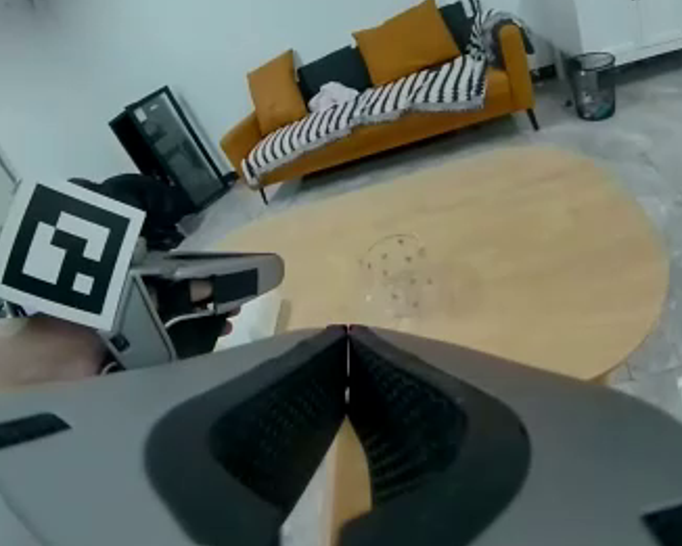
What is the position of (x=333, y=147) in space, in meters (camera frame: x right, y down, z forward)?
(-0.042, -0.638, 1.534)

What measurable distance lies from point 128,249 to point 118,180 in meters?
2.438

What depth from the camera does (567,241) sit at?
392 millimetres

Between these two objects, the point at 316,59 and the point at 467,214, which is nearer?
the point at 467,214

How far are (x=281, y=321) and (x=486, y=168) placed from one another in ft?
1.607

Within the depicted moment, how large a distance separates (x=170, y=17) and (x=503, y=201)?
252.1 cm

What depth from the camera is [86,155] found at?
243.8 cm

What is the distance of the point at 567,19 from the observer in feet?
3.257

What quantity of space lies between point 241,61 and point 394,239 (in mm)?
2026

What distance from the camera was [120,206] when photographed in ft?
0.482

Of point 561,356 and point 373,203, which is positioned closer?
point 561,356

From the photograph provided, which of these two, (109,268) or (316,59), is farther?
(316,59)

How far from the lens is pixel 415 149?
165.9 cm

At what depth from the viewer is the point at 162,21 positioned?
1.651 meters

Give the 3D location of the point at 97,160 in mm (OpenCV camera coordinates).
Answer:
(-2423, -950, 2546)

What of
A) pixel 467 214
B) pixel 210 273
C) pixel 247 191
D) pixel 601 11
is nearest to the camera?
pixel 210 273

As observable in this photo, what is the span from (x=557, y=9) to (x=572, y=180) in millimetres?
1458

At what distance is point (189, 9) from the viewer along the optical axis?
156.6cm

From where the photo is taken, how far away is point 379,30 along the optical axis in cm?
137.9

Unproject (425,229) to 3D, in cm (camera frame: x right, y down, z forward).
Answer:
(15.1, -7.4, 55.4)

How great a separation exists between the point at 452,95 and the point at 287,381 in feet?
4.679

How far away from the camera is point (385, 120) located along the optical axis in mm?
1344

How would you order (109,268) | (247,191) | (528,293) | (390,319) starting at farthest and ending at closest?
1. (247,191)
2. (390,319)
3. (528,293)
4. (109,268)
